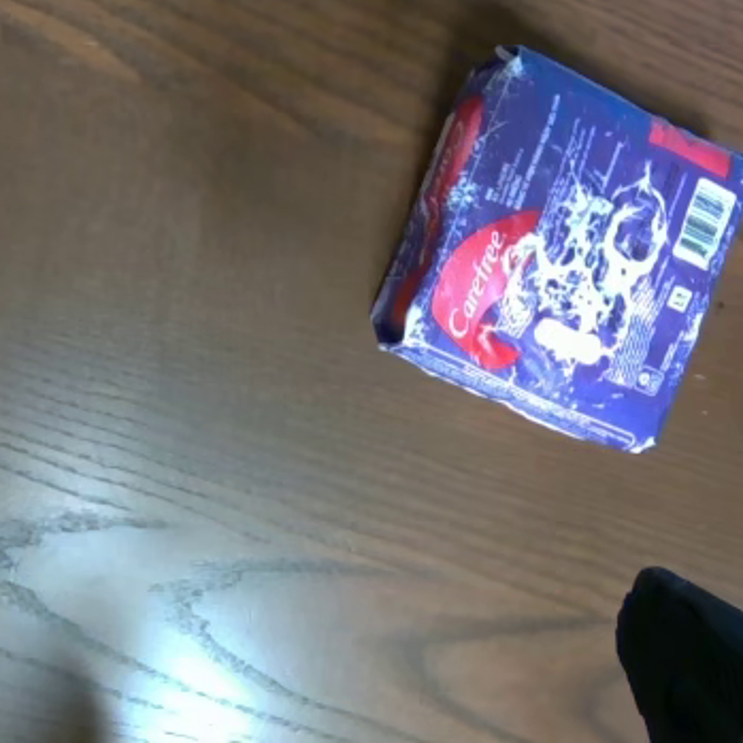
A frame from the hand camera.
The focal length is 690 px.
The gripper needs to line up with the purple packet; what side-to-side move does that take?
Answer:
9.6 cm right
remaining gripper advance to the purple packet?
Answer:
approximately 17.2 cm
